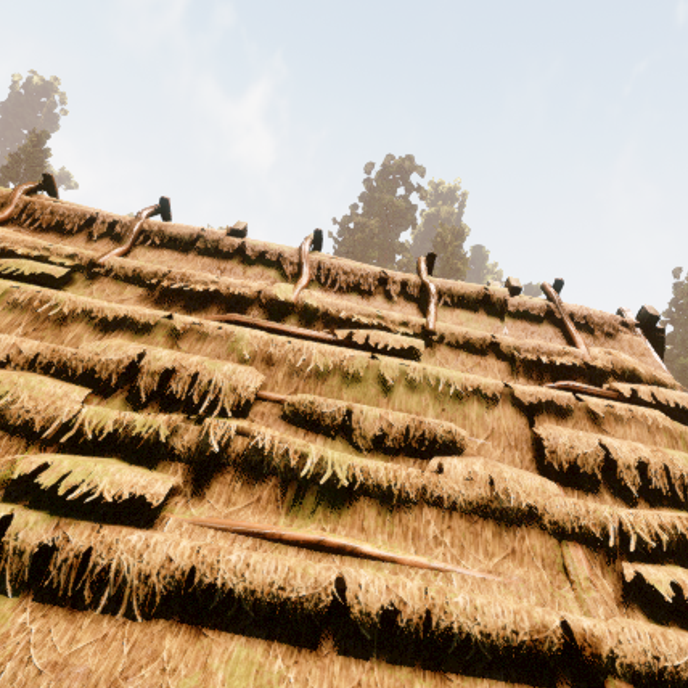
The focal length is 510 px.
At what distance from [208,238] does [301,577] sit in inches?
207

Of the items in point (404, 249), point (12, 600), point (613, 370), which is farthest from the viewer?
point (404, 249)

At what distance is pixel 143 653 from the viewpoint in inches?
107

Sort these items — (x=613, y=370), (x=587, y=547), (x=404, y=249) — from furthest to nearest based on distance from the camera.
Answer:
1. (x=404, y=249)
2. (x=613, y=370)
3. (x=587, y=547)

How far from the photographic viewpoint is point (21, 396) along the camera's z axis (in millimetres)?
4133

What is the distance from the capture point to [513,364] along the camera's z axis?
20.0ft

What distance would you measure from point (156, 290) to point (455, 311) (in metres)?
3.78

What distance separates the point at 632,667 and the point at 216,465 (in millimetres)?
3077

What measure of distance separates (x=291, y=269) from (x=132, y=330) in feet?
7.95

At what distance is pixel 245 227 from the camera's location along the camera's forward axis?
761cm

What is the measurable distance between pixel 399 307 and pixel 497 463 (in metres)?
2.87

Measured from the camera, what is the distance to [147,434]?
3907 mm

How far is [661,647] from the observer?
9.75ft

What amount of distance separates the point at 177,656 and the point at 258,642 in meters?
0.43

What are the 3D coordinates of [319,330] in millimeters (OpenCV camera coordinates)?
(-274, -142, 6007)

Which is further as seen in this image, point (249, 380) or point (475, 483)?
point (249, 380)

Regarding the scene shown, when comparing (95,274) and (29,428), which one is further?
(95,274)

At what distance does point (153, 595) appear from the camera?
9.99 ft

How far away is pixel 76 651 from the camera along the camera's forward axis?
8.81 feet

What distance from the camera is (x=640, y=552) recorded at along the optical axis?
3.82m

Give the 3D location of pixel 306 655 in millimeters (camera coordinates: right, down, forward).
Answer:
(-211, 1778, 2838)

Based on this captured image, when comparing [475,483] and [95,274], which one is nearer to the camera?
[475,483]

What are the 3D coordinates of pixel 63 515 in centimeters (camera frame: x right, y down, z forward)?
(-176, 109, 327)
